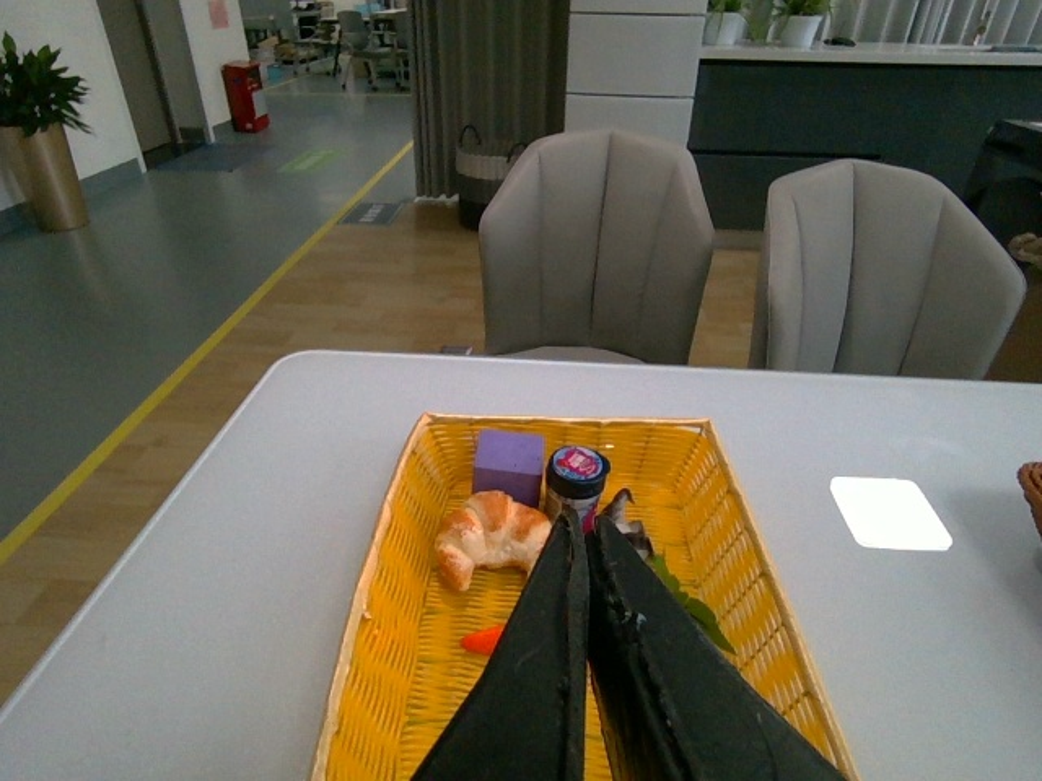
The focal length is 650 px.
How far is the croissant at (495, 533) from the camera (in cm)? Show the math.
Actual size ~ 9.0 cm
Opposite edges: (436, 551), (545, 519)
Size in the image = sqrt((545 - 436)**2 + (551 - 519)**2) = 114 px
Depth = focal length * actual size / size in the image = 650 * 9.0 / 114 = 51.3 cm
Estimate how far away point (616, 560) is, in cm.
8.5
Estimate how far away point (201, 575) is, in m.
0.539
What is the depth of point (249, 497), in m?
0.626
